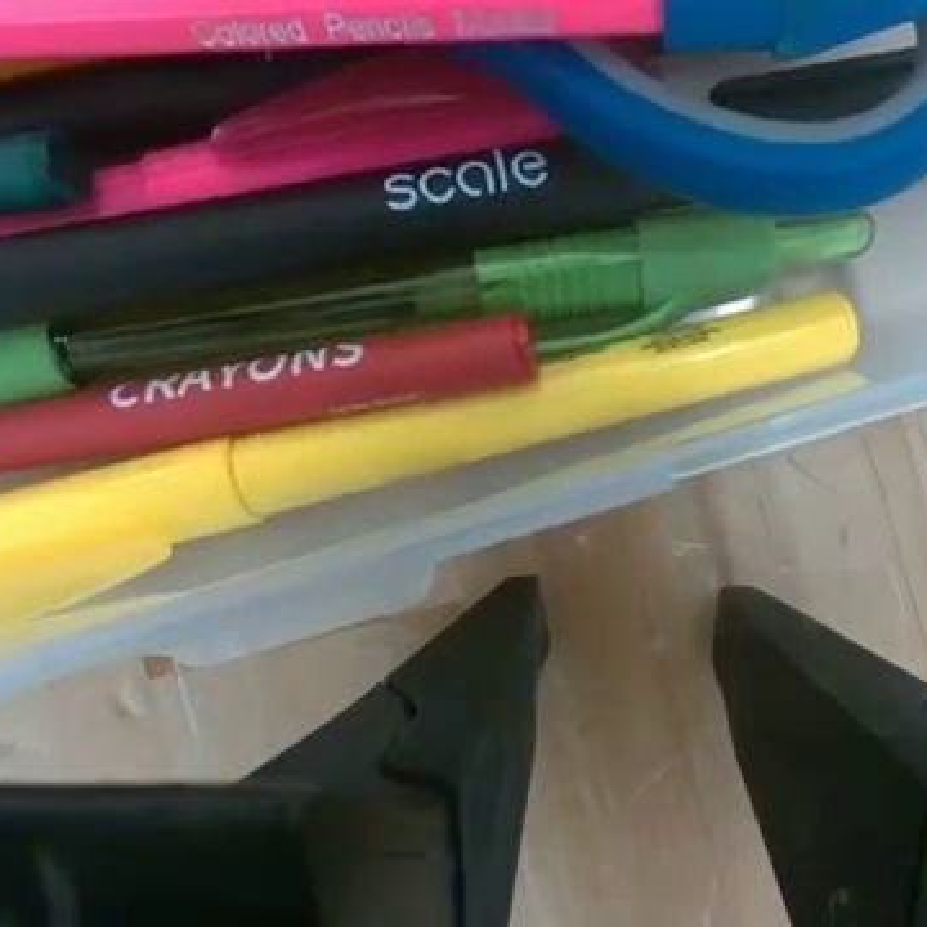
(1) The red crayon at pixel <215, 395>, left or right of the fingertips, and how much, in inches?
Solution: left: 1.9 inches
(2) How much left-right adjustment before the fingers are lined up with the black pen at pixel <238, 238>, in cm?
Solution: left: 4.4 centimetres
